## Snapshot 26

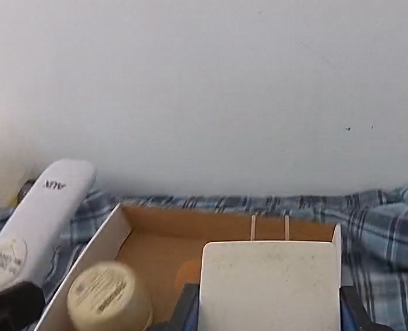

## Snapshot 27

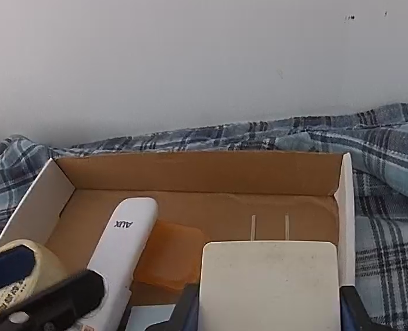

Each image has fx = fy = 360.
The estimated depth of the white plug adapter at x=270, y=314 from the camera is 10.1 centimetres.
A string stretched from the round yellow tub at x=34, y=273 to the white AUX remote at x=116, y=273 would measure 5.1 centimetres.
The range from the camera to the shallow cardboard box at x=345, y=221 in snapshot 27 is 16.7 centimetres.
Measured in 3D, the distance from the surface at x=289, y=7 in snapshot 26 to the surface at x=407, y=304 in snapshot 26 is 29.7 centimetres.
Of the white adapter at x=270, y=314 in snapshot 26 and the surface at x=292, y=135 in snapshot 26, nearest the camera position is the white adapter at x=270, y=314 in snapshot 26.
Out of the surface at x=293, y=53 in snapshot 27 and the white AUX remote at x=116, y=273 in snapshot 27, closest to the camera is the white AUX remote at x=116, y=273 in snapshot 27.
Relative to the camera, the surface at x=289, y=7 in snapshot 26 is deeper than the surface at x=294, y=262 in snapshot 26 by 20.1 centimetres.
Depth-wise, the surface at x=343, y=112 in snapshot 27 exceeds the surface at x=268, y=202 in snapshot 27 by 5.3 centimetres.
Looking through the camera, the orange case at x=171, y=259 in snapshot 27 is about 20.8 centimetres away.
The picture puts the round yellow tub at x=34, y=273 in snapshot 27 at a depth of 18.9 centimetres.
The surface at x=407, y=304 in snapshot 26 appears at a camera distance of 26.1 centimetres.
